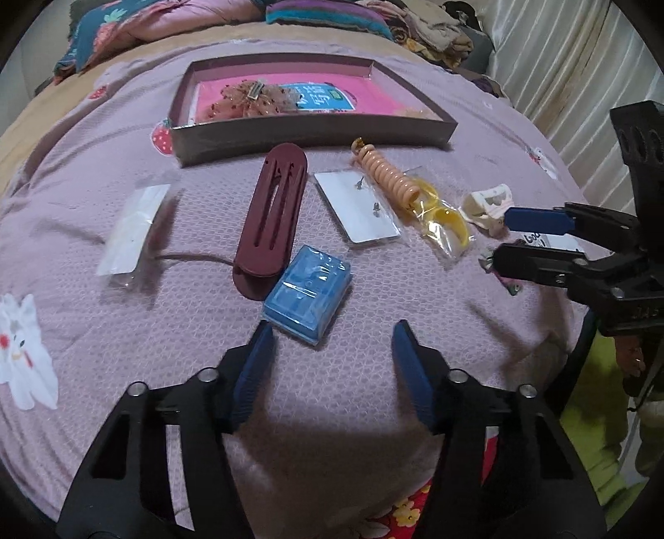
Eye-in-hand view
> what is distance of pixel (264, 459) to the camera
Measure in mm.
roughly 93 millimeters
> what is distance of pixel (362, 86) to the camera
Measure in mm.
roughly 330 millimeters
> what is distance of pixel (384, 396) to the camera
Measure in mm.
roughly 117 millimeters
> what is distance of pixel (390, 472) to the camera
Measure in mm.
roughly 98 millimeters
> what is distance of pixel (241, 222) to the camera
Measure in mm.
roughly 156 millimeters
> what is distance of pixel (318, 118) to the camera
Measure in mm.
roughly 190 millimeters
